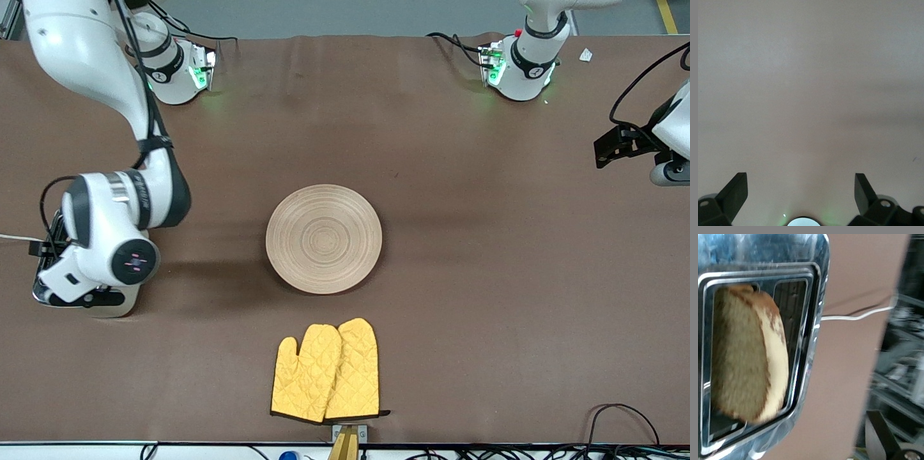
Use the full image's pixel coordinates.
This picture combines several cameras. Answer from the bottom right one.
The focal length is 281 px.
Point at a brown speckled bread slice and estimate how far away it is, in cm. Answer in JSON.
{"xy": [748, 354], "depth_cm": 20.7}
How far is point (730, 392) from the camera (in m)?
0.224
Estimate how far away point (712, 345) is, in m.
0.200
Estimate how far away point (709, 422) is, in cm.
22.6
